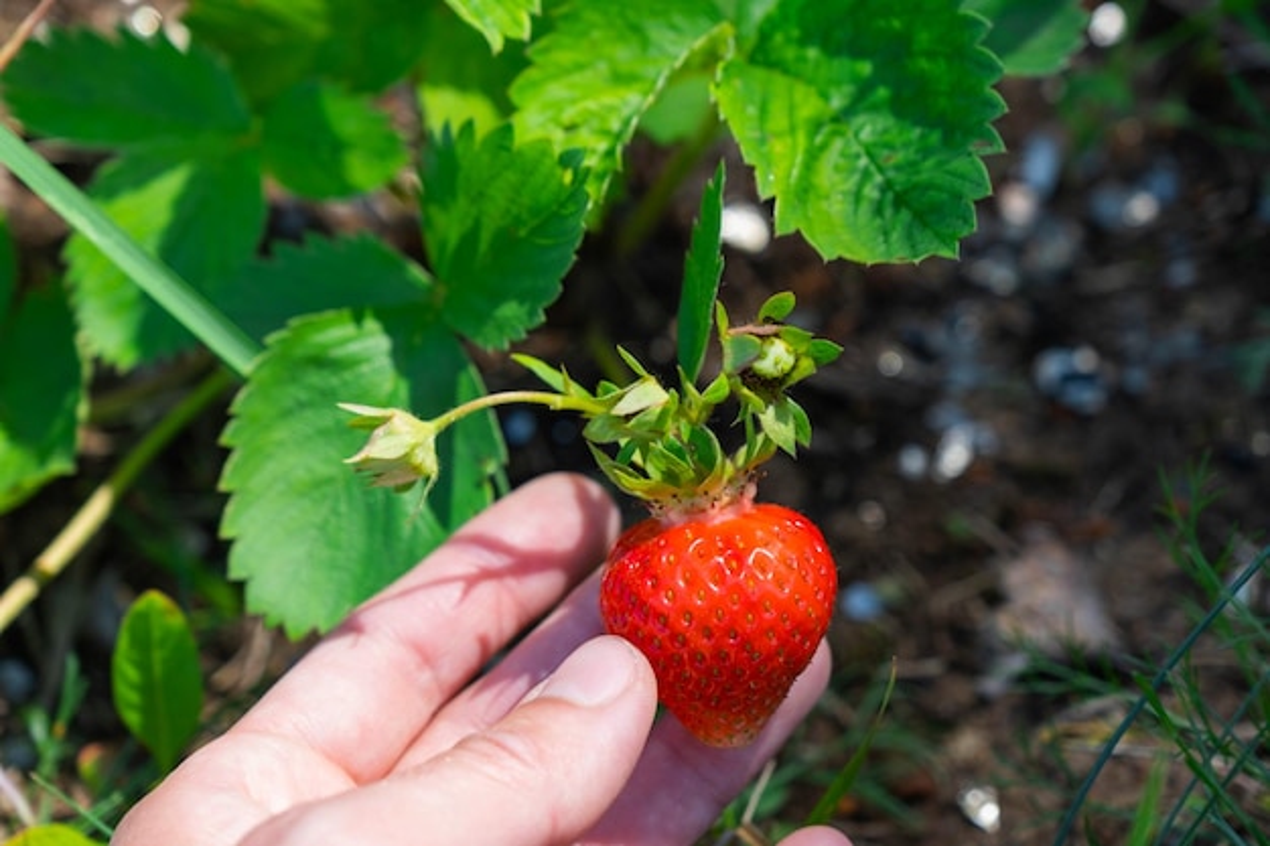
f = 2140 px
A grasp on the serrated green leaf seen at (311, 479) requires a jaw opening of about 4 cm.
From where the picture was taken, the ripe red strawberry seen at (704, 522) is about 32 cm away.
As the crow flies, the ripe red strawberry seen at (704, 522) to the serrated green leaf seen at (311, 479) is 8 cm.
